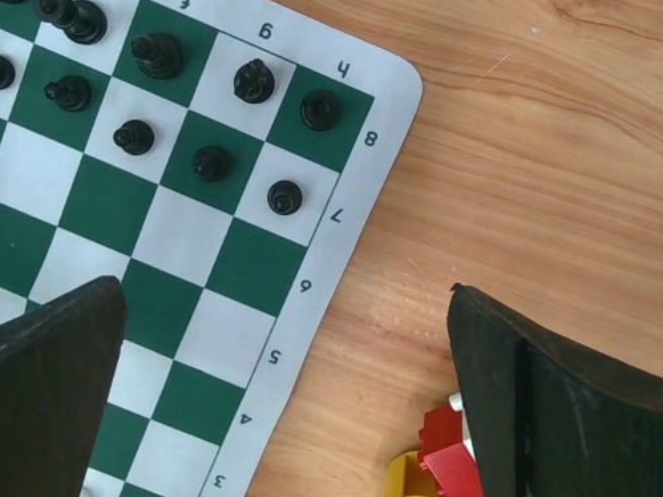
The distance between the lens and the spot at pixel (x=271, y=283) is 26.7 centimeters.
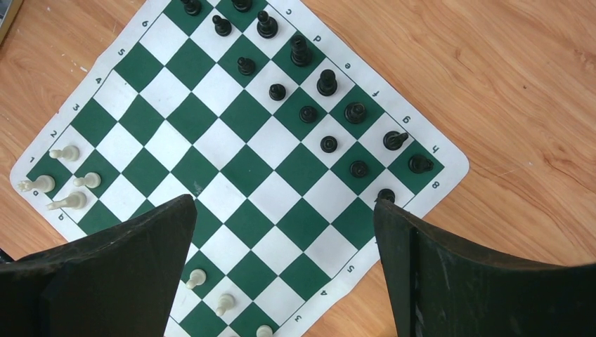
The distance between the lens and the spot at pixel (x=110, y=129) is 30.2 centimeters.
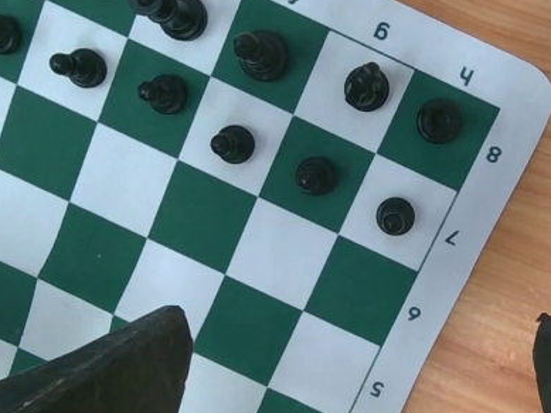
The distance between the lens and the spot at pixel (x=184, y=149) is 26.5 centimeters.
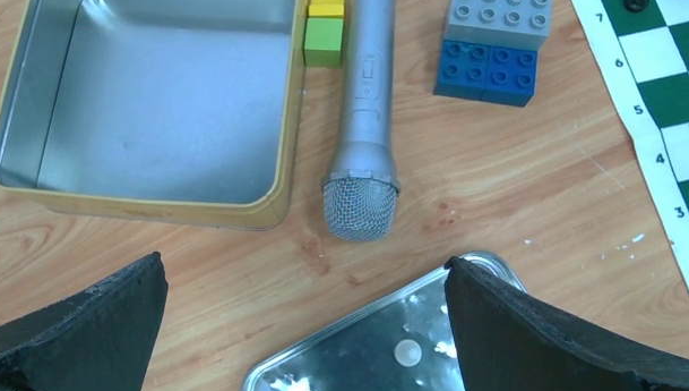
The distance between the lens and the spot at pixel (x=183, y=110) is 34.8 centimeters.
